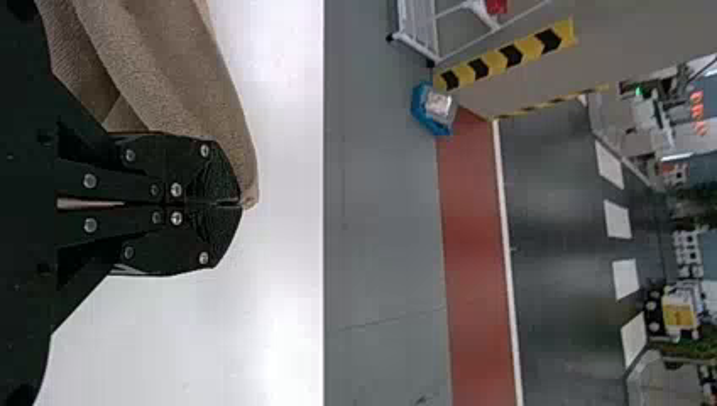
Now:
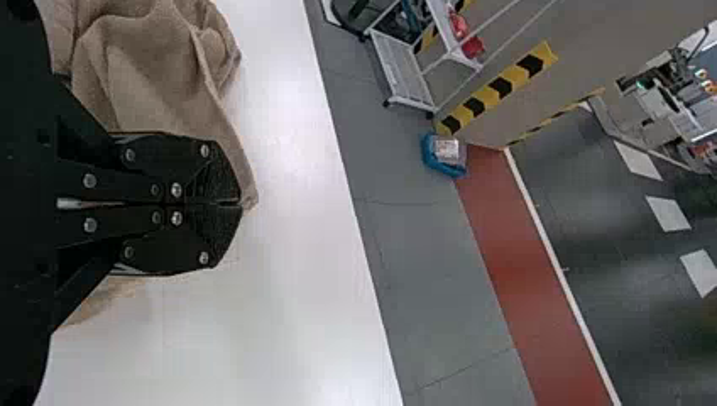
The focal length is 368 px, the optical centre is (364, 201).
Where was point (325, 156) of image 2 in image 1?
[306, 80]
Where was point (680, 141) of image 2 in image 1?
[652, 156]
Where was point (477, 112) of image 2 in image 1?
[480, 75]
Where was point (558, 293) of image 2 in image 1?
[499, 269]
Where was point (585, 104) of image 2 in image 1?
[584, 97]
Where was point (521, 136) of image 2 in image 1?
[514, 112]
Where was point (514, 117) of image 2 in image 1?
[514, 91]
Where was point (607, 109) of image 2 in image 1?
[601, 108]
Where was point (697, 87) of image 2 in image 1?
[687, 109]
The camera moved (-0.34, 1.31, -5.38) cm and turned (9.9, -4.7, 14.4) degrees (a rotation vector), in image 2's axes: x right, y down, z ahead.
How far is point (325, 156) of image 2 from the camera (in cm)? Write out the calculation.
Same point in image 1: (306, 80)
Lens distortion: small
With the camera's turn undone = (306, 80) rotated by (-9.9, 4.7, -14.4) degrees = (319, 161)
Shift in x = 319 - 325 = -6 px, too small to triangulate
Estimated depth ~ 56.1 cm
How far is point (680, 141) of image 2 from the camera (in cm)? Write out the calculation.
Same point in image 1: (652, 156)
Lens distortion: small
With the camera's turn undone = (652, 156) rotated by (-9.9, 4.7, -14.4) degrees = (682, 141)
Shift in x = 682 - 680 = 2 px, too small to triangulate
Estimated depth ~ 944.9 cm
